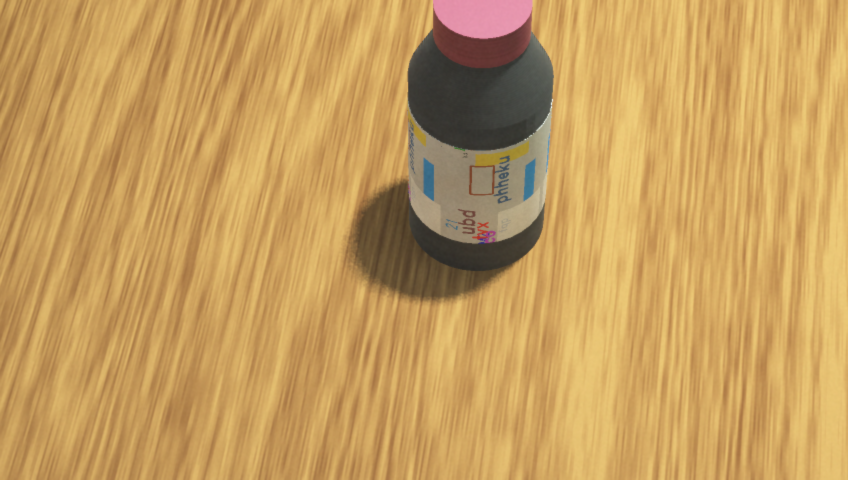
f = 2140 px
Straight-line distance, the bottle at (479, 134) to the spot at pixel (404, 54)?

12.3 centimetres

What depth would a depth sensor at the camera report for the bottle at (479, 134)?

65.7 centimetres

If I drew a straight line from the spot at pixel (531, 132) to the spot at pixel (444, 139), how long would it be?

2.7 centimetres

need distance the spot at pixel (543, 166) to the spot at pixel (451, 265)

4.9 centimetres

